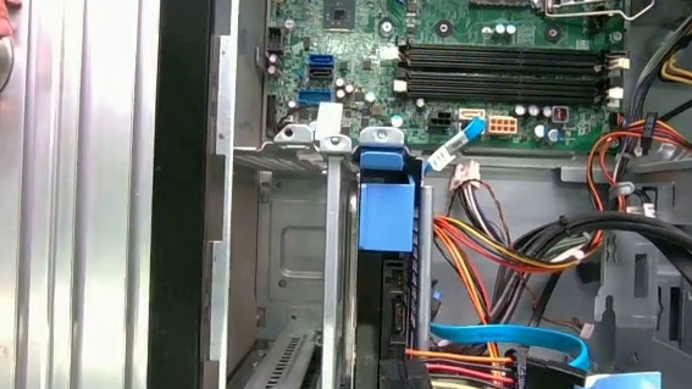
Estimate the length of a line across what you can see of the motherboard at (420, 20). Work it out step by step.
Physical size ≈ 24.6 cm
Endpoints: (268, 18), (623, 24)
Size in the image = √((623 − 268)² + (24 − 18)²) = 355 px
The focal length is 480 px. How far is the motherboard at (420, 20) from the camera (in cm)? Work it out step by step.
Distance = focal length × physical size ÷ size in the image = 480 × 24.6 ÷ 355 = 33.3 cm
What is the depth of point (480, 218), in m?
0.314
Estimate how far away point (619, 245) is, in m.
0.288
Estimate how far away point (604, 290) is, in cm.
28.8
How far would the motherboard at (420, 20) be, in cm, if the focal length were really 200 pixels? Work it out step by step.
Distance = focal length × physical size ÷ size in the image = 200 × 24.6 ÷ 355 = 13.9 cm
